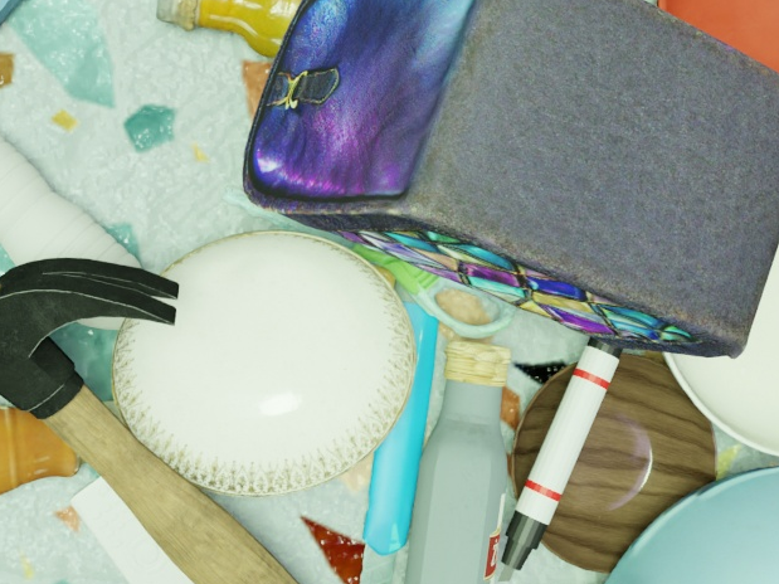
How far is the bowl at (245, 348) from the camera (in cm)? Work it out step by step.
Opposite edges: (112, 363), (416, 363)
True size: about 15.3 cm
Size in pixels = 416 - 112 = 304 px
Focal length: about 1150 px
Depth = focal length * true size / size in pixels = 1150 * 15.3 / 304 = 57.9 cm
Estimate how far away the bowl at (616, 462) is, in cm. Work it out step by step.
Opposite edges: (541, 544), (696, 407)
True size: about 11.5 cm
Size in pixels = sqrt((696 - 541)^2 + (544 - 407)^2) = 207 px
Depth = focal length * true size / size in pixels = 1150 * 11.5 / 207 = 63.9 cm
